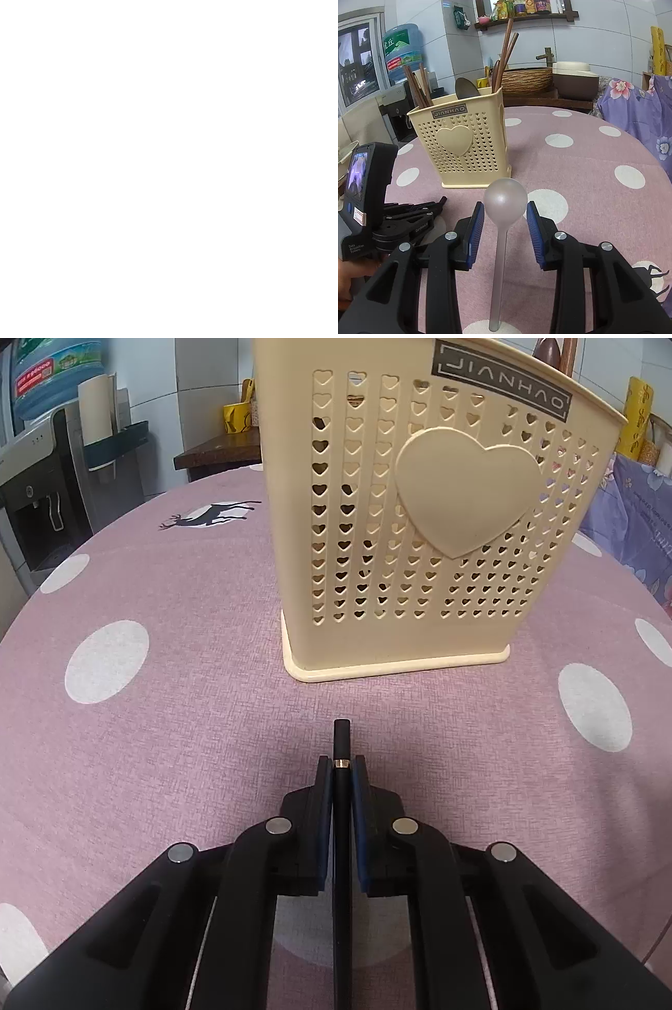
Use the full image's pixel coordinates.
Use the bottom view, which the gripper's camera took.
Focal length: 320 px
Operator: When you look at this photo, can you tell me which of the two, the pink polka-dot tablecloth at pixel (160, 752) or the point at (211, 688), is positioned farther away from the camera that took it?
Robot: The farther one is the point at (211, 688).
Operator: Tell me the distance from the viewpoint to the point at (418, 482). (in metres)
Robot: The point at (418, 482) sits about 0.082 metres away.
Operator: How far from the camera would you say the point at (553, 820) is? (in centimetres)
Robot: Somewhere near 11.1 centimetres.
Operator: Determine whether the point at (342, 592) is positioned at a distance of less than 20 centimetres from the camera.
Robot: Yes.
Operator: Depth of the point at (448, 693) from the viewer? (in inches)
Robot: The point at (448, 693) sits about 6.1 inches away.
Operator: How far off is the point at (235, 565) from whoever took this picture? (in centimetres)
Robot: Around 22.3 centimetres.
